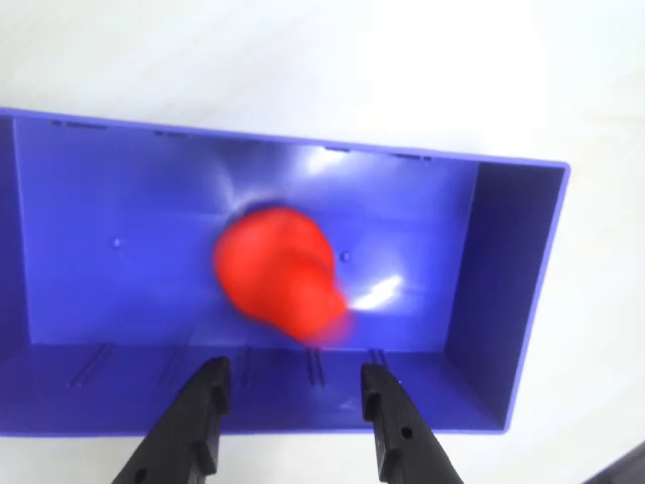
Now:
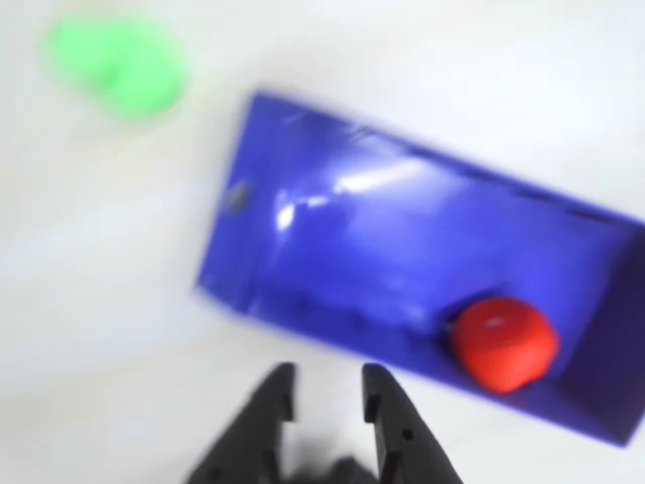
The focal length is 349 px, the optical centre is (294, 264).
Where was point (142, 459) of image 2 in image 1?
out of view
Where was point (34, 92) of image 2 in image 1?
out of view
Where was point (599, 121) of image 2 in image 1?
[406, 29]
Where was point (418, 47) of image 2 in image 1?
out of view
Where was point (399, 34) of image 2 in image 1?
out of view
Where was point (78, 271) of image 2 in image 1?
out of view
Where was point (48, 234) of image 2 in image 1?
out of view
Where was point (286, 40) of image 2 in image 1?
out of view
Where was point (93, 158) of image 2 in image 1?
out of view
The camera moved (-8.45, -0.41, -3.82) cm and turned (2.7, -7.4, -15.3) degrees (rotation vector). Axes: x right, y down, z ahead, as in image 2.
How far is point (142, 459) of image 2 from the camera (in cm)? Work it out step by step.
Match in image 1: out of view, so can't triangulate
Estimated depth ≈ 24.0 cm
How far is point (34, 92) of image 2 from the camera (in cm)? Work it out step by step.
Match in image 1: out of view, so can't triangulate
Estimated depth ≈ 23.7 cm
